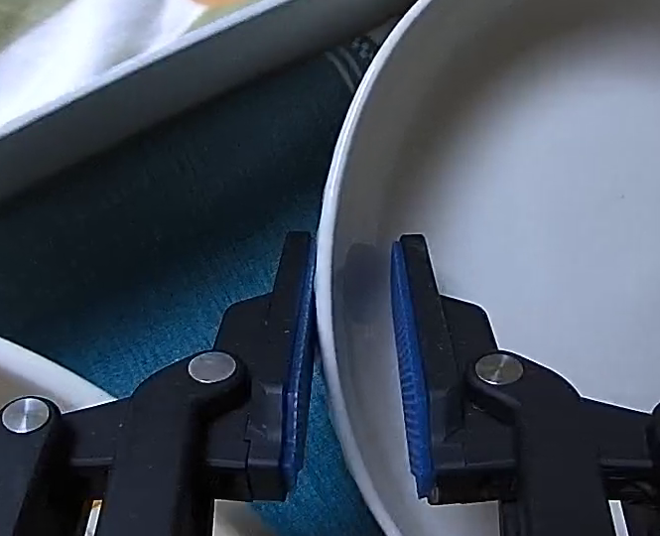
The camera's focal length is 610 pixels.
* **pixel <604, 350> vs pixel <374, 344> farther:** pixel <604, 350>
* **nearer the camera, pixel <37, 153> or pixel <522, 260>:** pixel <37, 153>
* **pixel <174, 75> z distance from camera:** 4.8 inches
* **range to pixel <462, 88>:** 5.6 inches
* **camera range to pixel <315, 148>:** 5.9 inches
